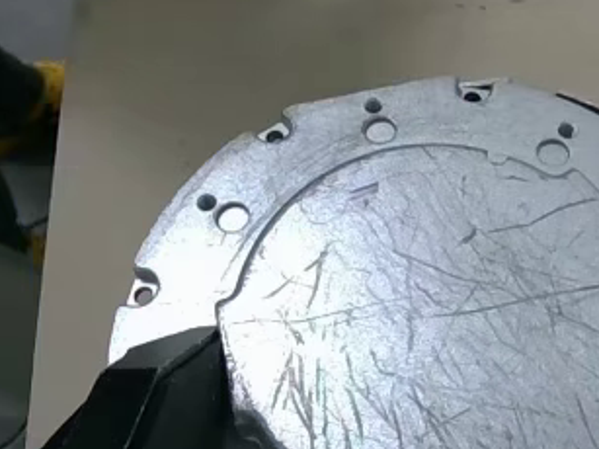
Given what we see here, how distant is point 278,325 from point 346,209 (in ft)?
0.060

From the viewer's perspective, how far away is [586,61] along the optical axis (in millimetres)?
176

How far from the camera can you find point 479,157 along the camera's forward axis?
0.350 feet

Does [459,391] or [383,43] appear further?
[383,43]

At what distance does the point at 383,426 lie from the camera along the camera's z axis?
3.62 inches

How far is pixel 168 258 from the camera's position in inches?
4.35

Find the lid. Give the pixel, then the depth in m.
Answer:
(439, 379), 0.093 m

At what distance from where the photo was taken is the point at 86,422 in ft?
0.239

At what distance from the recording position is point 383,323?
98 mm

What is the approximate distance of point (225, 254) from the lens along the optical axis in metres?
0.108

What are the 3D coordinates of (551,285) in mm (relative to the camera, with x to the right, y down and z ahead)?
(33, 8, 97)

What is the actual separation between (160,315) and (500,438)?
0.048 m

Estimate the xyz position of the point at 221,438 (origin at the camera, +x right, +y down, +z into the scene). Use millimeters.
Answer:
(-10, 27, 98)

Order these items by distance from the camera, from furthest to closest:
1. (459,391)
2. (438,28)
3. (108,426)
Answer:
1. (438,28)
2. (459,391)
3. (108,426)

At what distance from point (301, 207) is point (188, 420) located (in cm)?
3.5

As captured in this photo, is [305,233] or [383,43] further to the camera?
[383,43]

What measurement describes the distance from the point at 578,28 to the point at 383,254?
109 millimetres

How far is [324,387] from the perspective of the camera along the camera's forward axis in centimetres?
9.5
